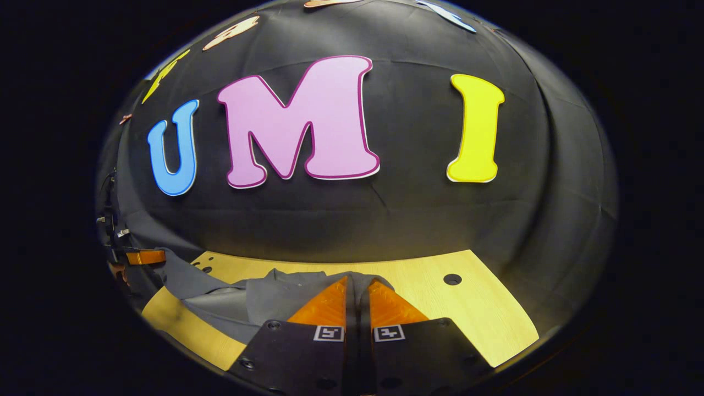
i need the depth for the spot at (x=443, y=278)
40.1 cm
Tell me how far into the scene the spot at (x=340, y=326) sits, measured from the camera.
6.7 cm
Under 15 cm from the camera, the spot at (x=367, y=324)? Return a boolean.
true
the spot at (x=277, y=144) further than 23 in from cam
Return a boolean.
false
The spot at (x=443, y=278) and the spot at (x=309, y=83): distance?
61.6 cm
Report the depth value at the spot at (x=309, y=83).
25.9 cm
